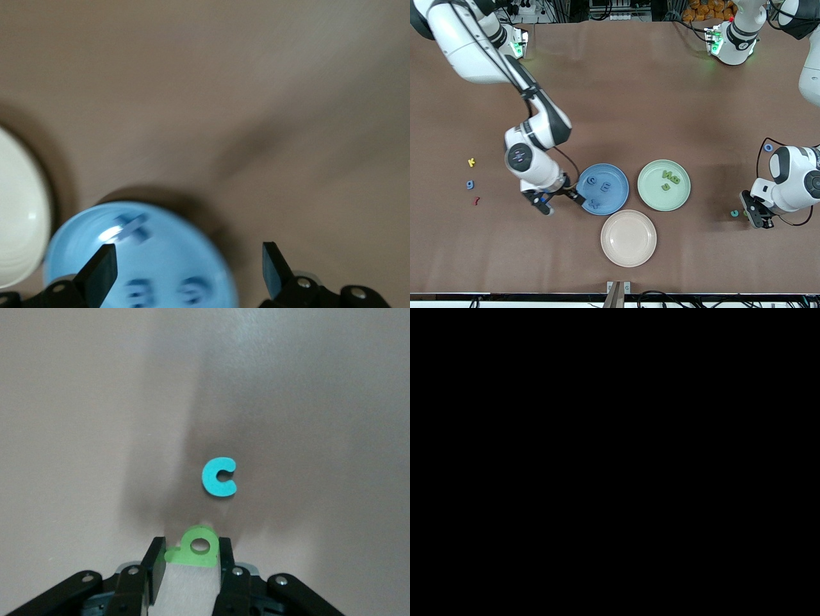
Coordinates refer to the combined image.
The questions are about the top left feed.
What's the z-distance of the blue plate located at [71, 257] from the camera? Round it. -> Approx. 26 cm.
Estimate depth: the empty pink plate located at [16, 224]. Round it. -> Approx. 28 cm.
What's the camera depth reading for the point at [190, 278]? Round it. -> Approx. 25 cm.
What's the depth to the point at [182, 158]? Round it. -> Approx. 24 cm.
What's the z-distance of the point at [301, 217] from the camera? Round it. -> Approx. 23 cm.
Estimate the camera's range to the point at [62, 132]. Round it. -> Approx. 25 cm.
